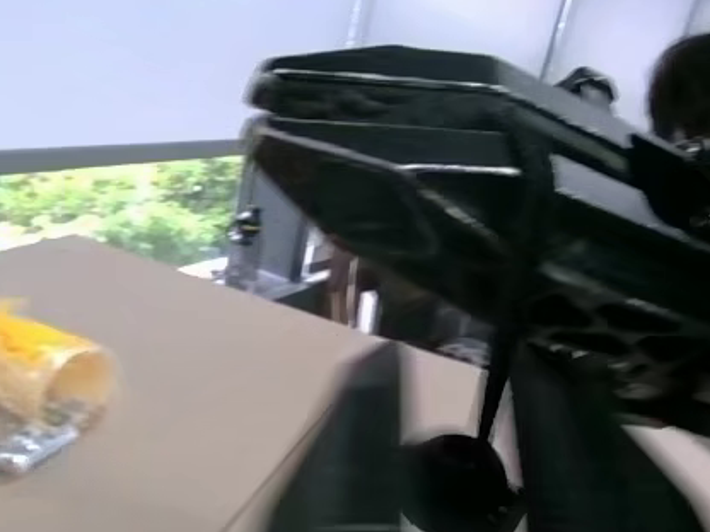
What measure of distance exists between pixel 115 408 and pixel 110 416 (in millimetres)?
10

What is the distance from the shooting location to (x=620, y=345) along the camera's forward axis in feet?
0.29

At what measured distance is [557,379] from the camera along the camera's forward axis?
0.08 meters

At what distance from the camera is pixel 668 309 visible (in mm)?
85

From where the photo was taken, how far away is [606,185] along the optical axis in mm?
89

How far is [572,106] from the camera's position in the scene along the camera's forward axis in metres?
0.10

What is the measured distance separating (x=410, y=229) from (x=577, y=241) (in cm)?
2.1

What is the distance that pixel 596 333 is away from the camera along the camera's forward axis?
0.09 m

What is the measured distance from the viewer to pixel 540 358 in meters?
0.08

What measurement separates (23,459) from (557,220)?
37.0cm

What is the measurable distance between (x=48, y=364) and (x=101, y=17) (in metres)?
0.70

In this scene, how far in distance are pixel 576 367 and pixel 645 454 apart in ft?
0.04

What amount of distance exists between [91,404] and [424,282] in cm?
38.9

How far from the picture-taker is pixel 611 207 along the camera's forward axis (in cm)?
8.5

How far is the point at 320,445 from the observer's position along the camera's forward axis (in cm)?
7.3

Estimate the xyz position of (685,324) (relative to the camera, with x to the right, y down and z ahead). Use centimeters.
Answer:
(4.4, 0.8, 8.6)

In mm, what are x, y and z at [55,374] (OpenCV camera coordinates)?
(-174, 64, 400)

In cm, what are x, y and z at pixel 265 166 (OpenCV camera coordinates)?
(-1.1, -1.2, 8.6)
